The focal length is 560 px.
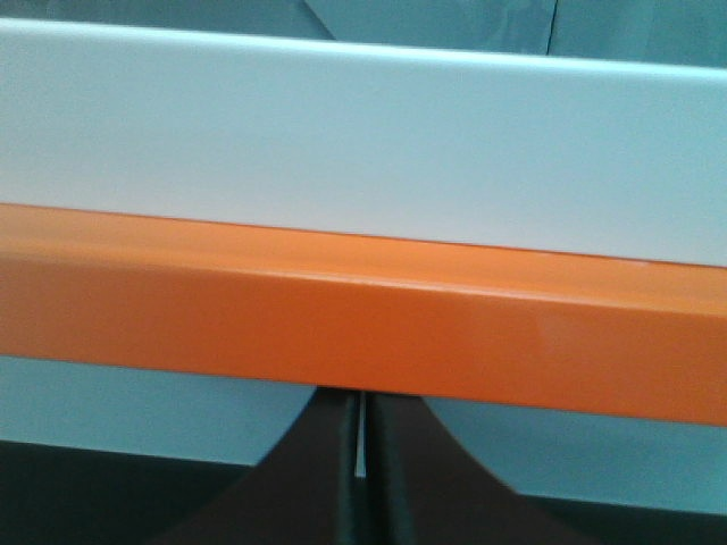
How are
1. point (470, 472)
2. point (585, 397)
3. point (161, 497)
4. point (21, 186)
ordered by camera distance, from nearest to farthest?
point (470, 472) < point (585, 397) < point (21, 186) < point (161, 497)

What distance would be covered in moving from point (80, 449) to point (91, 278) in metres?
0.153

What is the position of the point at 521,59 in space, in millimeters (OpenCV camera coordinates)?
(28, -35, 100)

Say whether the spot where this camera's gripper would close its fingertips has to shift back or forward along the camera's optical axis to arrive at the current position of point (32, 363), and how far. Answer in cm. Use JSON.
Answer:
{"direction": "forward", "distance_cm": 8.0}

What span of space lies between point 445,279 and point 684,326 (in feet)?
0.127

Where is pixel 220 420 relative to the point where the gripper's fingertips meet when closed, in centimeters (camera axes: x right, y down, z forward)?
(-5.4, 3.1, 8.9)

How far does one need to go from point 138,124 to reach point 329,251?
4.7 cm

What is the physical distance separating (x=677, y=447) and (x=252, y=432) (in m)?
0.152

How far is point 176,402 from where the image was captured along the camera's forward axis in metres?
0.208

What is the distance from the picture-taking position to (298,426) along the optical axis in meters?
0.086

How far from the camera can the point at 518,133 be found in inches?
4.14

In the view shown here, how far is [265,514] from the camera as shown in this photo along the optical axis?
0.063m

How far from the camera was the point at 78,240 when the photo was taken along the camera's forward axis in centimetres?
10.3

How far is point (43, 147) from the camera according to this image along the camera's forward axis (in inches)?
4.58

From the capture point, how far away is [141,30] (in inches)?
4.20

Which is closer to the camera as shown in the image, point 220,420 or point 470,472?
point 470,472

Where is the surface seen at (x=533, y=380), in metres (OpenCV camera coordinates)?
(0.028, 0.021, 0.094)

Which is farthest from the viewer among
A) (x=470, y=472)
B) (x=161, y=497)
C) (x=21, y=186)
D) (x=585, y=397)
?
(x=161, y=497)

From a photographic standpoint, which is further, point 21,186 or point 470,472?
point 21,186

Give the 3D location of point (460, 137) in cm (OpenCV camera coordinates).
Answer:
(1.8, -2.2, 10.7)

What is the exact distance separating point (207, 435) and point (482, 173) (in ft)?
0.515

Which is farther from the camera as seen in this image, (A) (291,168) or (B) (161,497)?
(B) (161,497)

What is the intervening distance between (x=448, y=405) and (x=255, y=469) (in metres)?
0.137

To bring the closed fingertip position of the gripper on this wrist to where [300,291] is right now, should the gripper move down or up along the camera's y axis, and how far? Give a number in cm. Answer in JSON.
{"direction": "up", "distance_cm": 2.4}

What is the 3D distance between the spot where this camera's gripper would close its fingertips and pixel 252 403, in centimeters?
9.8

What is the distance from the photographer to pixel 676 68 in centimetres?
10.0

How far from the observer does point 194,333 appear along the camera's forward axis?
9.7 centimetres
